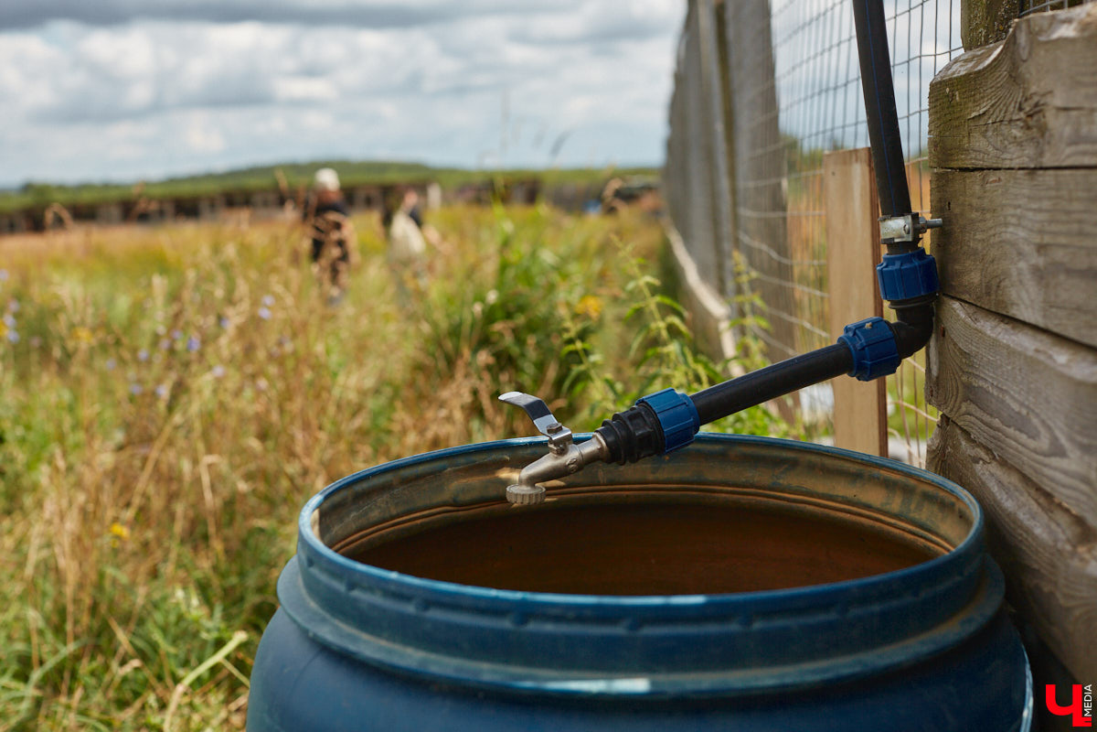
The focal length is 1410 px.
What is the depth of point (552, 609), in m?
0.896
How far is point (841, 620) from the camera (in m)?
0.901
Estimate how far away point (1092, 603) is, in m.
0.970
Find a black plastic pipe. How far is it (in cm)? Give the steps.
Location: (772, 382)
Edge pixels: (697, 408), (851, 353)
Apparent span = √((851 - 697)² + (408 - 353)²) = 164 px
True span ≈ 13.5 cm
Depth = focal length · true span / apparent span = 1410 · 13.5 / 164 = 116.1 cm
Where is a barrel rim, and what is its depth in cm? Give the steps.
Location: (640, 621)
Edge pixels: (294, 616), (996, 610)
Apparent span = √((996 - 294)² + (616 - 610)²) = 702 px
True span ≈ 45.2 cm
Depth = focal length · true span / apparent span = 1410 · 45.2 / 702 = 90.8 cm
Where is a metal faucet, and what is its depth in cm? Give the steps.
Location: (556, 455)
Edge pixels: (543, 500), (548, 405)
Apparent span = √((548 - 543)² + (500 - 405)²) = 95 px
True span ≈ 7.6 cm
Depth = focal length · true span / apparent span = 1410 · 7.6 / 95 = 112.8 cm
